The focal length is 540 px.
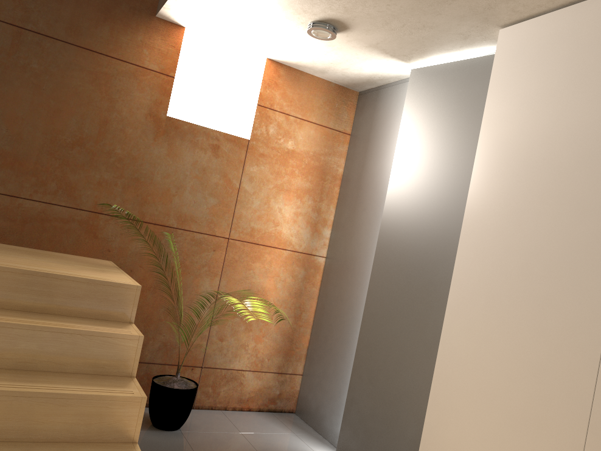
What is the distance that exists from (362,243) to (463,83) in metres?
1.26

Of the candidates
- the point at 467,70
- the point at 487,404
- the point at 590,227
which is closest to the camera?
the point at 590,227

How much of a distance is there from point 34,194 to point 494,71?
105 inches

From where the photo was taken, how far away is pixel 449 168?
10.0 feet

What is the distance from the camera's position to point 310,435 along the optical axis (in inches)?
146

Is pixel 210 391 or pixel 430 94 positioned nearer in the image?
pixel 430 94

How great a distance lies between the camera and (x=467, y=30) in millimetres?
2798

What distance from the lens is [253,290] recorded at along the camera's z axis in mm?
3904

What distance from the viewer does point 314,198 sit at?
4092mm

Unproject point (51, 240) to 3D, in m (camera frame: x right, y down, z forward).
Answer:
(-1.52, 0.09, 3.28)

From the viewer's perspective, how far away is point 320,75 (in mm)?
4006

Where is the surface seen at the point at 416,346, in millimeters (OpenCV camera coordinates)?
(645, 671, 3004)

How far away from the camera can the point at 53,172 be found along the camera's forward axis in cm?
326

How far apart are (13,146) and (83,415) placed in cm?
186

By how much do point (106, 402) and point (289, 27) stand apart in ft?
7.55

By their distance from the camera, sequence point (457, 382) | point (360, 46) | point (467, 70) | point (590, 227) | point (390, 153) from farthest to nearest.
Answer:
point (390, 153)
point (360, 46)
point (467, 70)
point (457, 382)
point (590, 227)

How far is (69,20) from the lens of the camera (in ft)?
10.7

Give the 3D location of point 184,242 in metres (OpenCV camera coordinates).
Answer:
(-0.79, 0.12, 3.65)

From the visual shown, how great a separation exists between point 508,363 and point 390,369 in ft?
3.16

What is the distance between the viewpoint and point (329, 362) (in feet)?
12.6

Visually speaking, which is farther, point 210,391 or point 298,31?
point 210,391

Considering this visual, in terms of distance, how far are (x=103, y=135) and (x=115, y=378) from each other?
1.72 m

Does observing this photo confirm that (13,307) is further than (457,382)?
No
